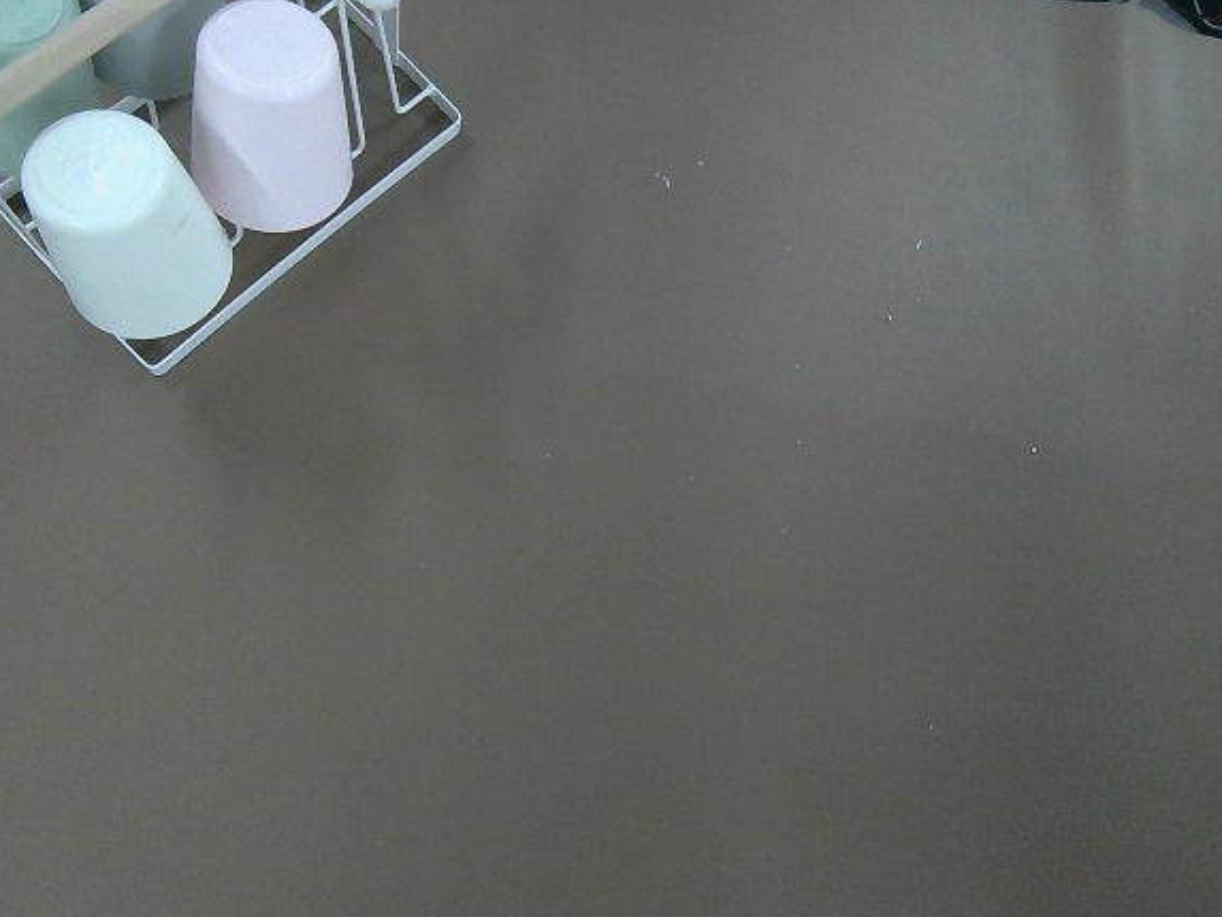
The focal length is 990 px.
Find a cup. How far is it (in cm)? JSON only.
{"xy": [139, 250], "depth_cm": 40.3}
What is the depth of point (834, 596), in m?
0.563
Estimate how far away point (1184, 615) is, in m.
0.592
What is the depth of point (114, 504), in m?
0.516
